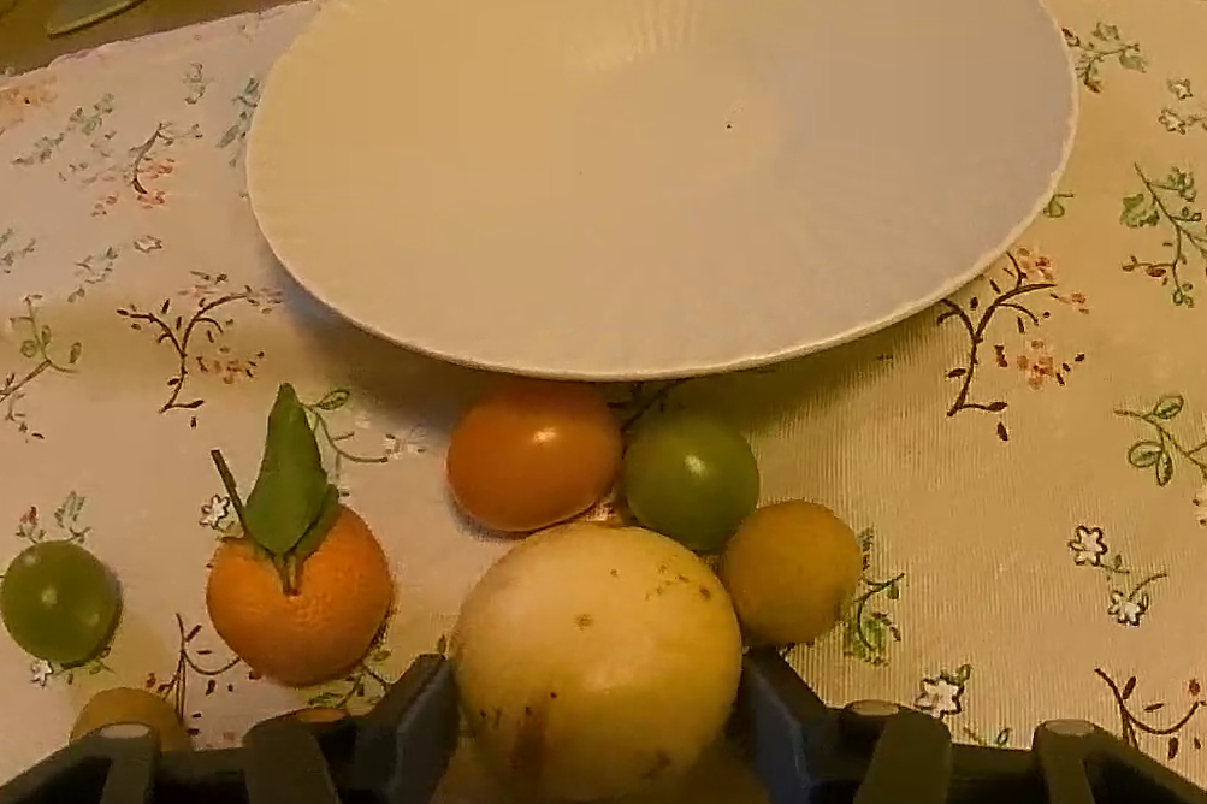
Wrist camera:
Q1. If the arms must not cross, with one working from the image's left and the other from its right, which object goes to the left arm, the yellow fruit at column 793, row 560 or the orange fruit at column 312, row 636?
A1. the orange fruit

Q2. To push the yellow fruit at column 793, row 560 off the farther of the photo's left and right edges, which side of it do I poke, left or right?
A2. right

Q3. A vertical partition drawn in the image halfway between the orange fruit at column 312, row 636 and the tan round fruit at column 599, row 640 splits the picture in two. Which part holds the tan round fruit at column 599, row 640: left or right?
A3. right

